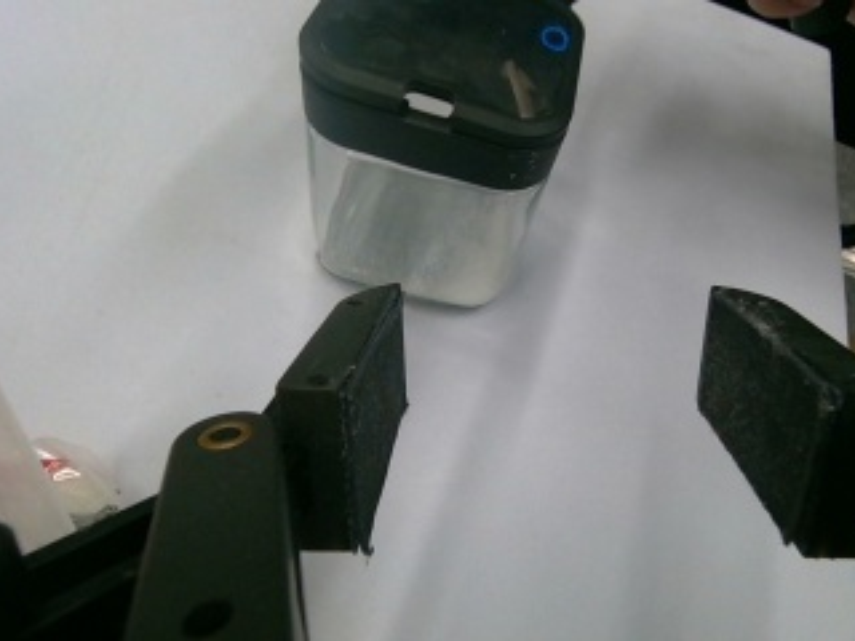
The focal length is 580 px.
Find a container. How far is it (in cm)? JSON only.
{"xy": [439, 78], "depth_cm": 14.9}
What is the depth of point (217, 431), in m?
0.071
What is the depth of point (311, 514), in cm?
7.6
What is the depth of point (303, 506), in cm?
7.6
